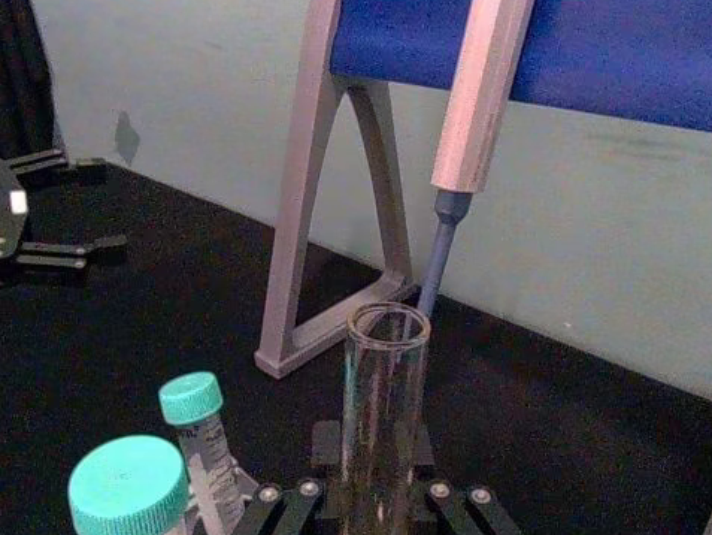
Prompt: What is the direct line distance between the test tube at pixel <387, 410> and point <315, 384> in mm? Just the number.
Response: 300

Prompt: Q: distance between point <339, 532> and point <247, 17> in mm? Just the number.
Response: 539

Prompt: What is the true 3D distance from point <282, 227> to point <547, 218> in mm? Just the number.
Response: 195

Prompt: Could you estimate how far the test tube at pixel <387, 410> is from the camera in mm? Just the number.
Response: 122

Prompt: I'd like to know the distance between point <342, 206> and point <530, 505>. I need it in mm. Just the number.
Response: 332

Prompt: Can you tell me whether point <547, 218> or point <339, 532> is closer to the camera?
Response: point <339, 532>

